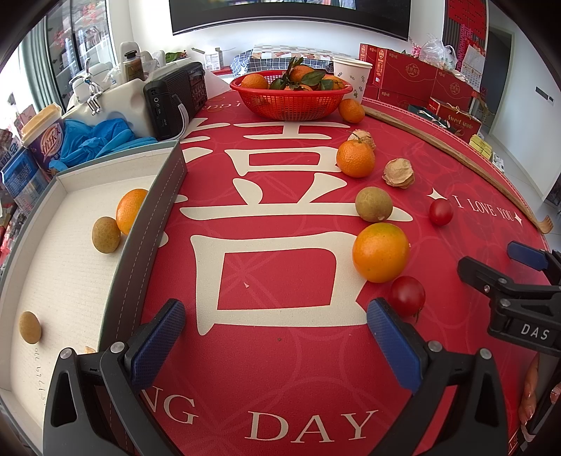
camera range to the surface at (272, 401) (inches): 3.3
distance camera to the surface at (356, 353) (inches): 3.8
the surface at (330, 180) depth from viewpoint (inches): 7.0
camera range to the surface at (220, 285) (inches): 4.9
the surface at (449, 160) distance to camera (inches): 8.5
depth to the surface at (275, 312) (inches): 4.5
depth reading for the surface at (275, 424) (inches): 3.0
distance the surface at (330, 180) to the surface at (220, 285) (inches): 4.9
